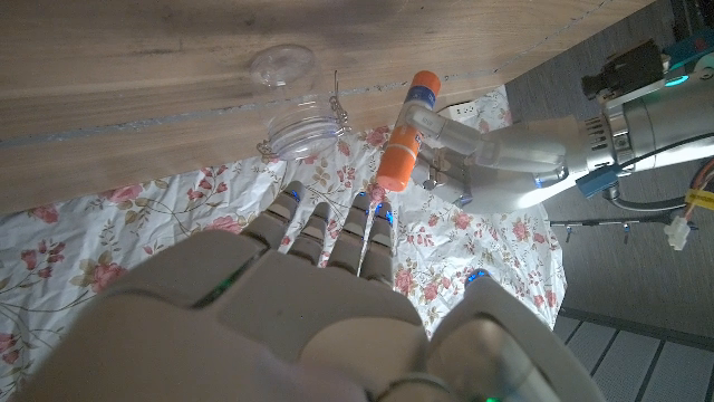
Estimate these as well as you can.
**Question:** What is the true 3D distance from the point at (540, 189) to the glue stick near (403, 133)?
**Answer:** Approx. 130 millimeters.

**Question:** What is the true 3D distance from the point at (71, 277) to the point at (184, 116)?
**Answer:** Approx. 384 millimeters.

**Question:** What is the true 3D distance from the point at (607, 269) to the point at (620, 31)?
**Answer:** Approx. 1310 millimeters.

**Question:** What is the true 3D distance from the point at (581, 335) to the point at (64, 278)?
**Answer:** Approx. 2596 millimeters.

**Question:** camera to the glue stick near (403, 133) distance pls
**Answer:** Approx. 210 millimeters.

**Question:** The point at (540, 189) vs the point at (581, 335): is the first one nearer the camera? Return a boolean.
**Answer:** True

